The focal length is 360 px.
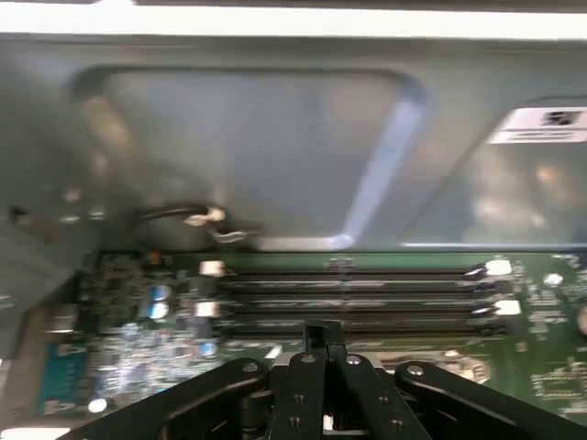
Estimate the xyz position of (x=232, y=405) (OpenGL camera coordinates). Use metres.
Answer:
(-0.017, -0.050, -0.100)

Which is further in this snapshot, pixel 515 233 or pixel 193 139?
pixel 515 233

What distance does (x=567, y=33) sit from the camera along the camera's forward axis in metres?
0.064

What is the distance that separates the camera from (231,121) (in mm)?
105

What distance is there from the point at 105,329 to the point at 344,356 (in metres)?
0.129

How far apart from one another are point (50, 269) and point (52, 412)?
7.8cm

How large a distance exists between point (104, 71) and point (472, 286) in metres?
0.191

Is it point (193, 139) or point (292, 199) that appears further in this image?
point (292, 199)

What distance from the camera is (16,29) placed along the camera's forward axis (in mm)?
62

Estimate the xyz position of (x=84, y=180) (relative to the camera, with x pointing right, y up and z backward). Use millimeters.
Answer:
(-74, 16, -127)

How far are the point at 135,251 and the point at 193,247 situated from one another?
33mm

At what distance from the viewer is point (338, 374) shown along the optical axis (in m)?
0.111

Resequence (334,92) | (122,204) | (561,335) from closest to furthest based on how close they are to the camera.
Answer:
(334,92), (122,204), (561,335)

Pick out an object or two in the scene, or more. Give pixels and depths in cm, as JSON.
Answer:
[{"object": "board", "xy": [550, 368], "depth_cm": 18.2}, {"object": "case", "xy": [258, 148], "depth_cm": 11.8}]

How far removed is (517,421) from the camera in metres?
0.080

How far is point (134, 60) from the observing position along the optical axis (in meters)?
0.080

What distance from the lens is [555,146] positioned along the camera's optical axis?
112mm

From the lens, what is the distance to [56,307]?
0.163 metres
